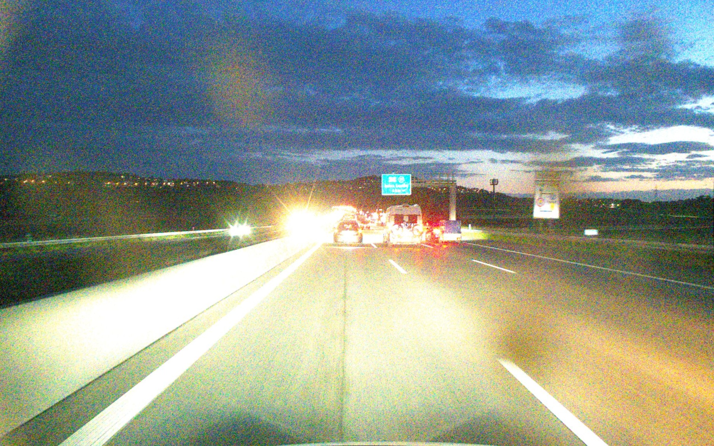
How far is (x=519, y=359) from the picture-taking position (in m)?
6.77

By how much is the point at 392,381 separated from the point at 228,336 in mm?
2983

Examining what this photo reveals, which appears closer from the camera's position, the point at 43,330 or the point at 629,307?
the point at 43,330

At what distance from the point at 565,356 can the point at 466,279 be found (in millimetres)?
9554

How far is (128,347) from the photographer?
6554 mm

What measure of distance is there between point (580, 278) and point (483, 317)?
8516mm

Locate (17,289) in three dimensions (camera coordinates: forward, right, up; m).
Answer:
(6.39, -3.68, -0.71)

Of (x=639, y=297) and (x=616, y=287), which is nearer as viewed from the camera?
(x=639, y=297)

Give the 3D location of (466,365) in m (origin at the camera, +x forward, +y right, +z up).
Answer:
(6.55, 1.13, -1.52)

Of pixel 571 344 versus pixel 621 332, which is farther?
pixel 621 332

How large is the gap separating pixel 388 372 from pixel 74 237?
1975 inches

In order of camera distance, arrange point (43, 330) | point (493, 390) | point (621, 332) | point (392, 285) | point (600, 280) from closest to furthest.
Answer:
point (43, 330) → point (493, 390) → point (621, 332) → point (392, 285) → point (600, 280)

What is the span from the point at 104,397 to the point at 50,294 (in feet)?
6.10

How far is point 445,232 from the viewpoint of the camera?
4092 cm

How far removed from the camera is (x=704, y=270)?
20556 millimetres

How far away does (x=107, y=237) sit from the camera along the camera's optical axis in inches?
2248

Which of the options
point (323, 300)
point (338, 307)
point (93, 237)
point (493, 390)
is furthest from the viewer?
point (93, 237)

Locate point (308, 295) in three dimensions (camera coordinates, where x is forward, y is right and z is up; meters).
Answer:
(12.48, -1.13, -1.51)

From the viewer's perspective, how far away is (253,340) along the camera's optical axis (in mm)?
7730

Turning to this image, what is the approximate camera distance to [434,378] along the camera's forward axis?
5.91 m

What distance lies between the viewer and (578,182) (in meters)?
44.7

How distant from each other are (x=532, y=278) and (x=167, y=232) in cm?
6839

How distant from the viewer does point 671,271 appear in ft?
65.9
